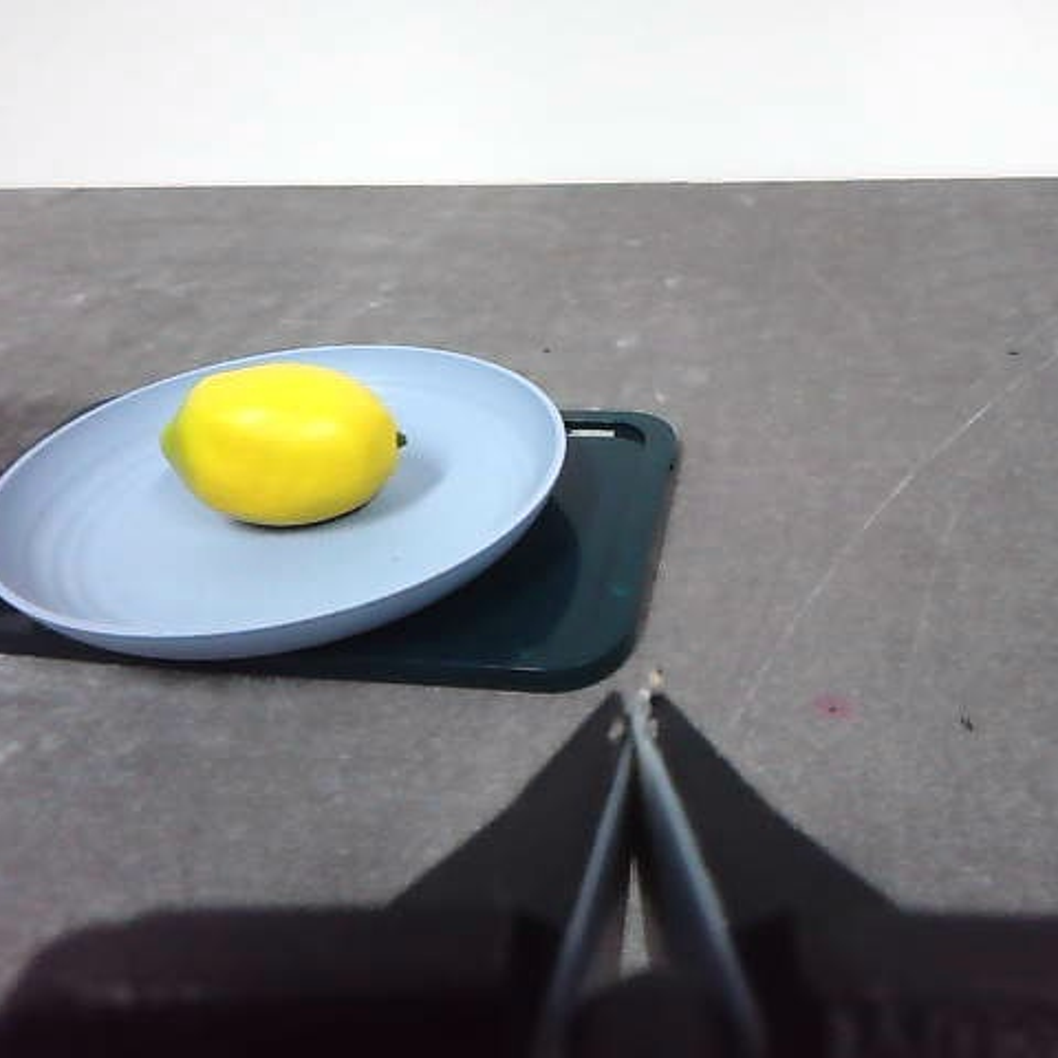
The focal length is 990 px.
Operator: How much jaw opening does the lemon require in m?
Robot: 0.076 metres
Operator: What is the distance between the plate @ (91, 538) and the black tray @ (552, 618), measured point to point in m?
Robot: 0.170 metres
